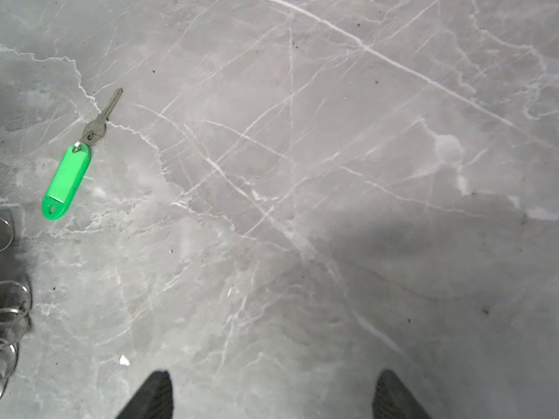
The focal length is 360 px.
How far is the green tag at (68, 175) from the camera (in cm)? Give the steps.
Actual span ≈ 4.9 cm
Edge pixels: (48, 218), (84, 144)
Span in pixels = √((84 - 48)² + (218 - 144)²) = 82 px
Distance from the camera = focal length · actual span / span in pixels = 360 · 4.9 / 82 = 21.5 cm
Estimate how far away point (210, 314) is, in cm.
16.7
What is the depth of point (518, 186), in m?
0.139
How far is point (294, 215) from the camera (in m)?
0.167
